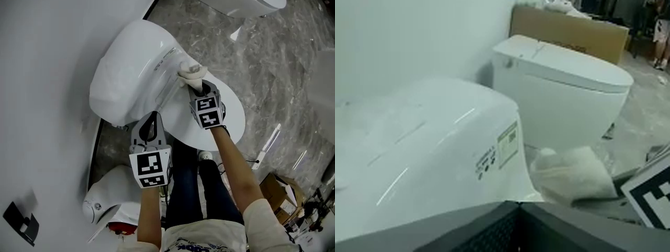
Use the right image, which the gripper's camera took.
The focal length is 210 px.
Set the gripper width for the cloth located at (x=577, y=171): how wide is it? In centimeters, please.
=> 9.4 centimeters
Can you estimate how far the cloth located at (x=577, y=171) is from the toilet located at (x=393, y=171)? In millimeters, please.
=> 200 millimeters
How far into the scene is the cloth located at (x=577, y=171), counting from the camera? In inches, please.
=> 9.6 inches
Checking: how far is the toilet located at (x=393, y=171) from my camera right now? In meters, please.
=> 0.148 meters
